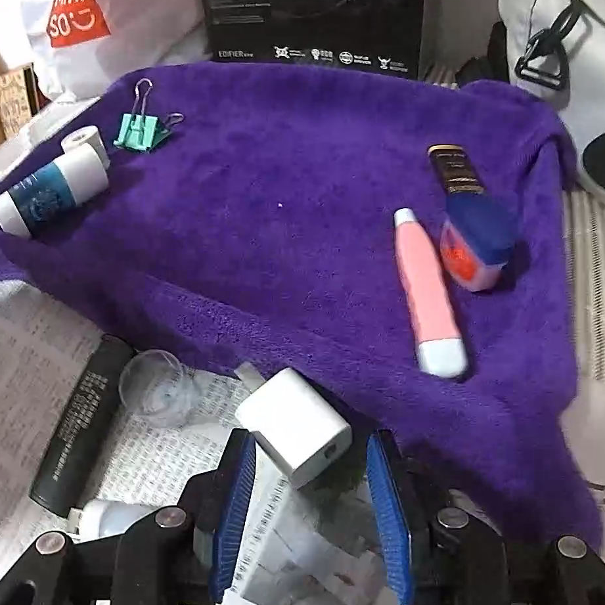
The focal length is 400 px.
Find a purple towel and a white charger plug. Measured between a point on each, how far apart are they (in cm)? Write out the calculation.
Purple towel: at (246, 240), depth ≈ 19.1 cm
White charger plug: at (293, 424), depth ≈ 11.8 cm
Offset in the image plane ≈ 7.8 cm
Depth offset = 19.1 - 11.8 = 7.3 cm
Straight-line distance = sqrt(offset in the image plane^2 + depth offset^2) = sqrt(7.8^2 + 7.3^2) = 10.7 cm
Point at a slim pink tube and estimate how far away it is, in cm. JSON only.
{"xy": [439, 346], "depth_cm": 14.1}
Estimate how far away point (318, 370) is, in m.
0.12
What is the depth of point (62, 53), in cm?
27.3
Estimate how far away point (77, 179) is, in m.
0.20
